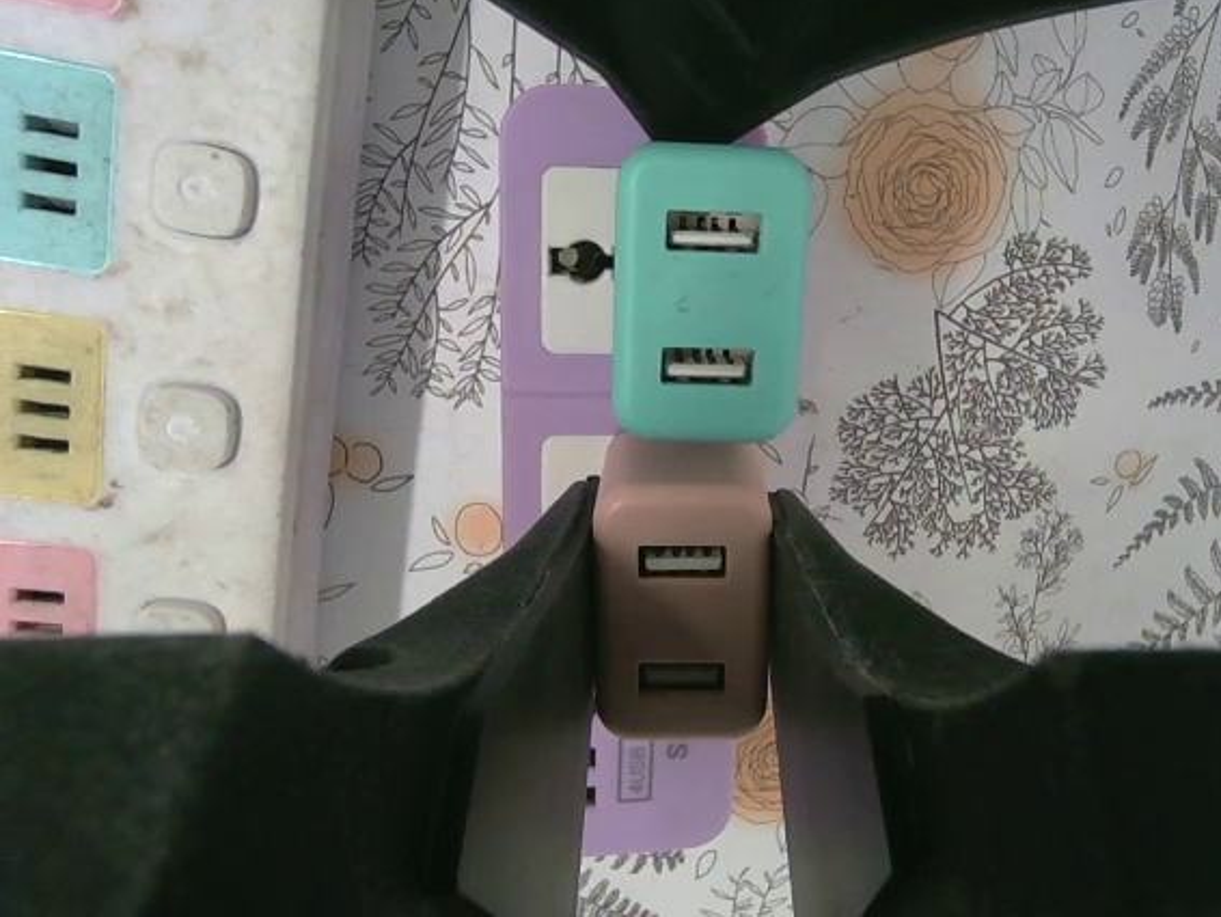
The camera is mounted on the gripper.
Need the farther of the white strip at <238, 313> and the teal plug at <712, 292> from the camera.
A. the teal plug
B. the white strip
B.
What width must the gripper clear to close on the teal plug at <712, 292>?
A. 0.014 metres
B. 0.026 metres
B.
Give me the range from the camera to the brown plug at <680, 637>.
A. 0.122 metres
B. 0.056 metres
A.
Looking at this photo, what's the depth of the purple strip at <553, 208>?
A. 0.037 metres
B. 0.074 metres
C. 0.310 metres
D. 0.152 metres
D.
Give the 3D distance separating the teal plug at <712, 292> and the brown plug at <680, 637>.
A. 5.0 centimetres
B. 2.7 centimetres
A.
